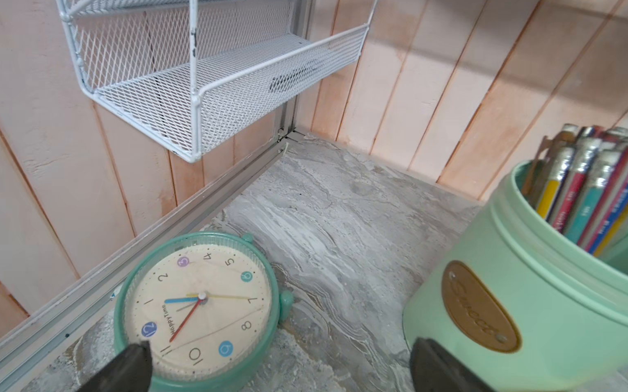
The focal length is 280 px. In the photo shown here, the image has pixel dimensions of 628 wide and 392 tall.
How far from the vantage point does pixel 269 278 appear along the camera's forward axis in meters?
0.234

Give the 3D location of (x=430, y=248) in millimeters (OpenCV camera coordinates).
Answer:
(137, 59, 350)

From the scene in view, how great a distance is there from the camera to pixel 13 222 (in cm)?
19.5

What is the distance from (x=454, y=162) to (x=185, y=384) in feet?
1.427

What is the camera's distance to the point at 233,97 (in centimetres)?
18.1

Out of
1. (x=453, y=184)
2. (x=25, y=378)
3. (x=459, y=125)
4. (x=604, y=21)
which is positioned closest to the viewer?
(x=25, y=378)

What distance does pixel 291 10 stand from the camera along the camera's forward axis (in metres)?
0.392

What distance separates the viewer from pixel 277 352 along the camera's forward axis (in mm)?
228

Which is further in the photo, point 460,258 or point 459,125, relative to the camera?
point 459,125

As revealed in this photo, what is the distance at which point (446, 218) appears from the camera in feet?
1.299

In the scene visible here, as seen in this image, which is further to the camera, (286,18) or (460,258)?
(286,18)

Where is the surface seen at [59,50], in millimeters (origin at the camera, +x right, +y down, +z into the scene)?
(-189, -102, 182)

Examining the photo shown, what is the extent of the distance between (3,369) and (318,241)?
29.5 centimetres

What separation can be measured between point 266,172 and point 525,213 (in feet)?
0.985

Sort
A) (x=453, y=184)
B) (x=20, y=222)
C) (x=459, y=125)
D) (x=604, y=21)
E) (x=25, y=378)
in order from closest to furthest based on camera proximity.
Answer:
(x=25, y=378) → (x=20, y=222) → (x=604, y=21) → (x=459, y=125) → (x=453, y=184)

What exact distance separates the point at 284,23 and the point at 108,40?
0.844 feet

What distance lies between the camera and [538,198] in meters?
0.183

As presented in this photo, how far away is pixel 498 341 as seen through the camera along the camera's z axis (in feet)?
0.604

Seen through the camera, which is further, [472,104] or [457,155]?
[457,155]

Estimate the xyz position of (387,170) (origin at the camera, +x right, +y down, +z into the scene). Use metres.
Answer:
(0.112, -0.038, 0.456)

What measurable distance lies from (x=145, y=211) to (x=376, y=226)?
0.955 ft

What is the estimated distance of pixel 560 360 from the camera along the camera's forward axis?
6.70 inches

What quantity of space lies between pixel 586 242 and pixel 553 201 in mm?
25
